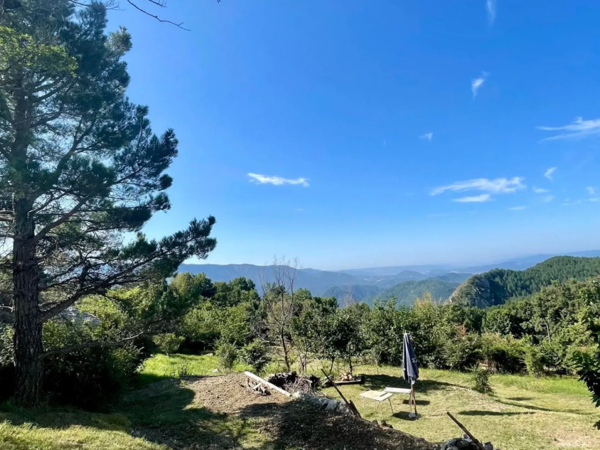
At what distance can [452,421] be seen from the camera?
7.21 m

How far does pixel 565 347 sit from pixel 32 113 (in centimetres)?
2203

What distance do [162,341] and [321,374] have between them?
8645mm

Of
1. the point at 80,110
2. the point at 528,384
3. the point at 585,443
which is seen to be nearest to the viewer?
the point at 585,443

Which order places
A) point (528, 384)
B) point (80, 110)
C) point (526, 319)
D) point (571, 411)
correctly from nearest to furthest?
point (80, 110), point (571, 411), point (528, 384), point (526, 319)

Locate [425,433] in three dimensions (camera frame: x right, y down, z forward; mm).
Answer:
(2649, 4405, 6352)

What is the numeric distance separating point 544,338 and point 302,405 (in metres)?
19.6

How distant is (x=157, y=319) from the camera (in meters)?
7.98

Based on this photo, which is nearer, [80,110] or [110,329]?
[80,110]

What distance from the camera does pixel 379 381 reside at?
11989 mm

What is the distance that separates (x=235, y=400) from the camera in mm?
8772

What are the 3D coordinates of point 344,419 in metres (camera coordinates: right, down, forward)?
(0.94, 4.09, 6.34)

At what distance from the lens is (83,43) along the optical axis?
23.8 feet

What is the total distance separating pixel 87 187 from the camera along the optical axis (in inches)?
253

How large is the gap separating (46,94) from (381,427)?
1036cm

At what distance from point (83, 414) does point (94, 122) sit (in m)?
6.90

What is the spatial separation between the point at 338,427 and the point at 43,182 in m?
7.31

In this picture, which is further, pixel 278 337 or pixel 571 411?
pixel 278 337

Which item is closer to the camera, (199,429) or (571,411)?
(199,429)

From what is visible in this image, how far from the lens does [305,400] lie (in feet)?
25.9

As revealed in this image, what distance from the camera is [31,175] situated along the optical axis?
5.47 metres

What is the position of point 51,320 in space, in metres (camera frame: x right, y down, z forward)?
(-7.42, 2.84, 9.03)

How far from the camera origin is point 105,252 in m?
7.61
